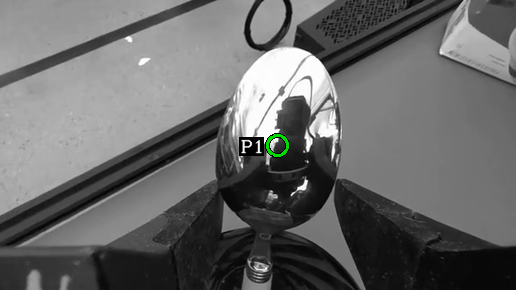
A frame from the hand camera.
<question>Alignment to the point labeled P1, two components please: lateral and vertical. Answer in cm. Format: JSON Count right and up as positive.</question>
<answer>{"right_cm": -0.4, "up_cm": 2.4}</answer>
